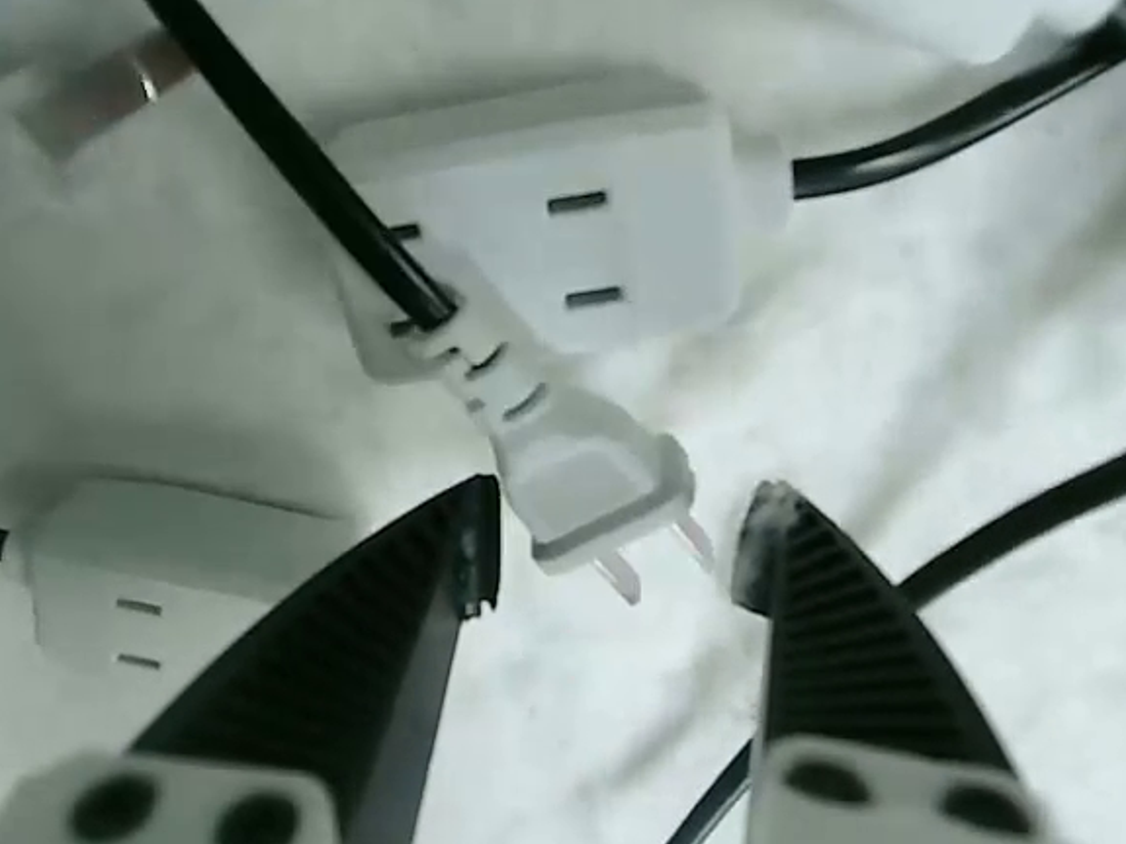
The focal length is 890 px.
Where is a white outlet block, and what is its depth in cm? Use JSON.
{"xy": [575, 208], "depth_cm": 11.1}
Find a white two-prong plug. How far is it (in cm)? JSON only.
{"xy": [593, 481], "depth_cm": 12.5}
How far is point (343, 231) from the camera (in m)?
0.109
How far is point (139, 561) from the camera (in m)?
0.140
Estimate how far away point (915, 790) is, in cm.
7.4
